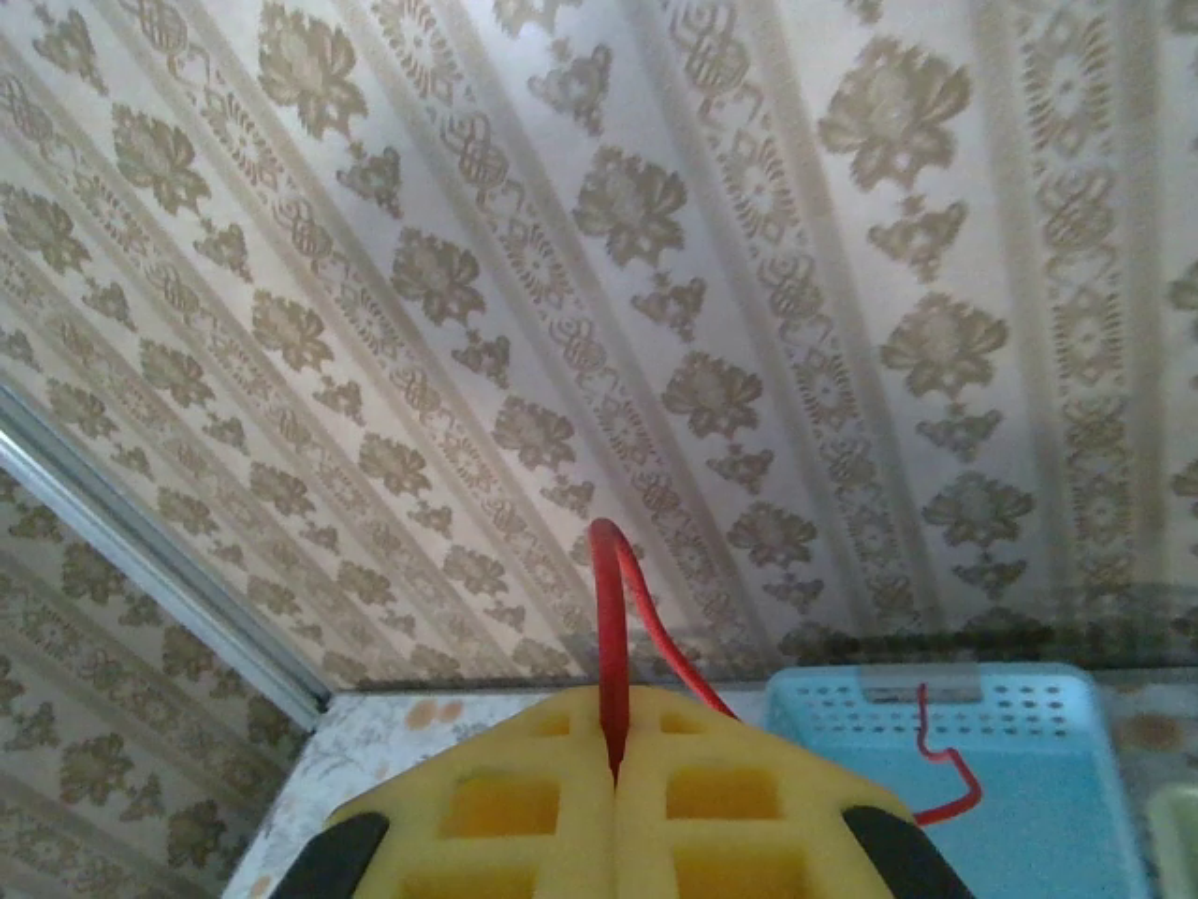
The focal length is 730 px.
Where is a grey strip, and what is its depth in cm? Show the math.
Position in the image: (51, 469)
Edge pixels: (133, 580), (170, 540)
Apparent span = sqrt((170 - 133)**2 + (580 - 540)**2) = 54 px
Physical span ~ 5.4 cm
Depth = focal length * physical span / apparent span = 730 * 5.4 / 54 = 73.0 cm
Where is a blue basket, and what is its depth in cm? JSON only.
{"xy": [1051, 832], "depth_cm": 46.2}
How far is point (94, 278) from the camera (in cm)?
55.0
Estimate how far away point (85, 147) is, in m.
0.474
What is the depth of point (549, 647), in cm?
73.0
